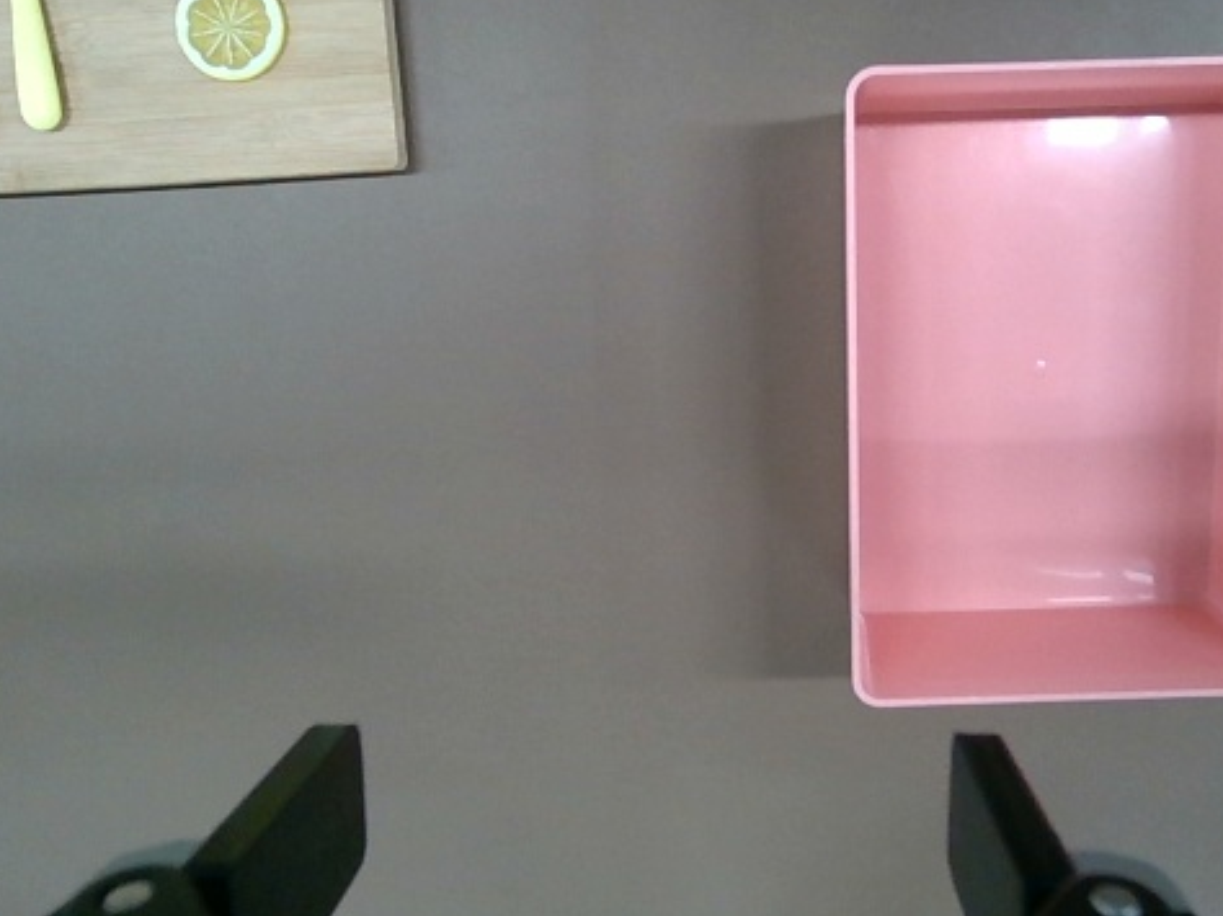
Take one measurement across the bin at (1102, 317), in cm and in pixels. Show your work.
Physical size: about 32.5 cm
Endpoints: (1099, 63), (1107, 698)
Apparent size = sqrt((1107 - 1099)^2 + (698 - 63)^2) = 635 px
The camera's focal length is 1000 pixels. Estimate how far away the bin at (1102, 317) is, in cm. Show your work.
Distance = focal length * physical size / apparent size = 1000 * 32.5 / 635 = 51.2 cm
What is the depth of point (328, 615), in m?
0.622
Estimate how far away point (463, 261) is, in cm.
58.6
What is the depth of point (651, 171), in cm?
57.8
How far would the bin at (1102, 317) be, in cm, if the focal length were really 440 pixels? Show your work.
Distance = focal length * physical size / apparent size = 440 * 32.5 / 635 = 22.5 cm
